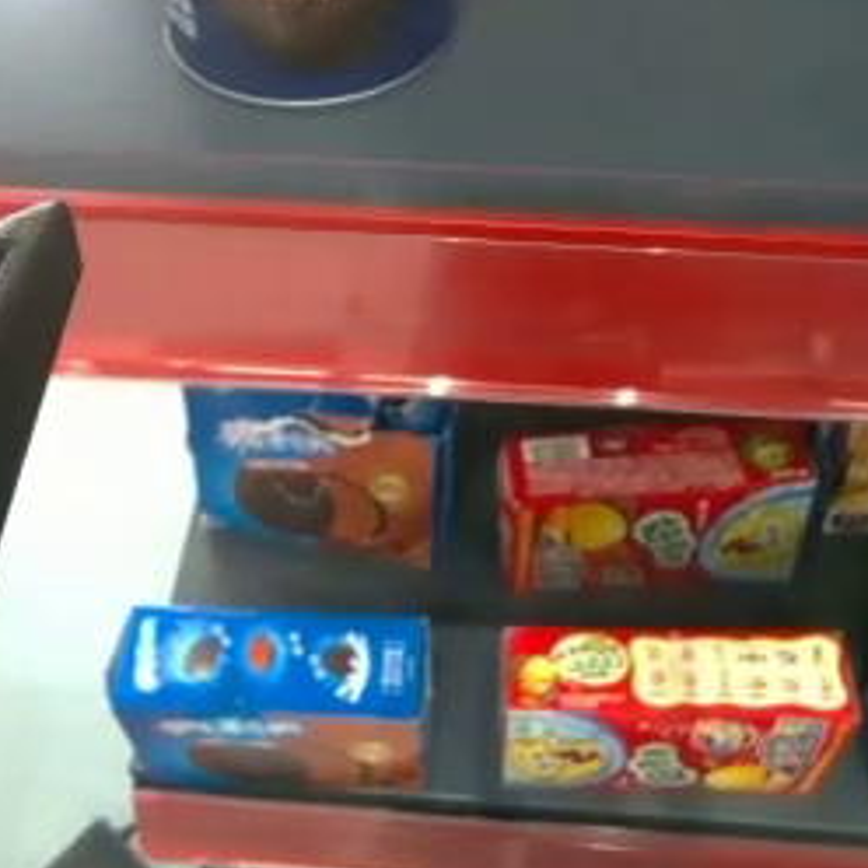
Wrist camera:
estimated depth of the snack box located at x=659, y=708 (millimeters)	474
the snack box located at x=659, y=708 max extent (millimeters)	146
